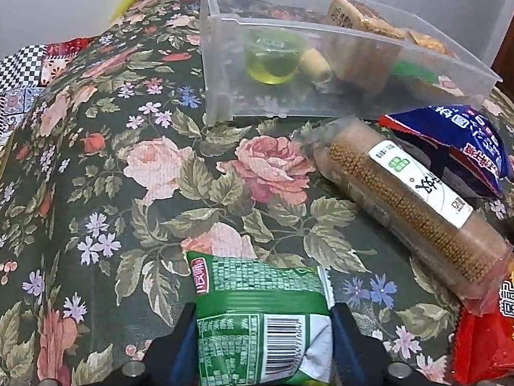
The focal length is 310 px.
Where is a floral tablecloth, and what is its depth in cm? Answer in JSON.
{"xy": [148, 190], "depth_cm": 15.8}
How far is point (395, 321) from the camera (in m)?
0.13
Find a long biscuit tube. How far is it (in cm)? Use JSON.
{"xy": [408, 205], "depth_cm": 13.5}
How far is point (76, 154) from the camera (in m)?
0.16
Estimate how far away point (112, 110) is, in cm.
18.7
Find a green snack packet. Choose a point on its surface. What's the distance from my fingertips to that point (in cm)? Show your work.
Where the fingertips would meet: pixel (268, 312), depth ≈ 13.1 cm
Green snack packet: pixel (258, 310), depth ≈ 10.1 cm
Ahead = object depth - fingertip depth = 10.1 - 13.1 = -3.0 cm
Right of the fingertips ≈ -0.3 cm
Down from the fingertips ≈ -0.9 cm
Straight-line distance = √(ahead² + right² + down²) = √((-3.0)² + (-0.3)² + (-0.9)²) = 3.1 cm
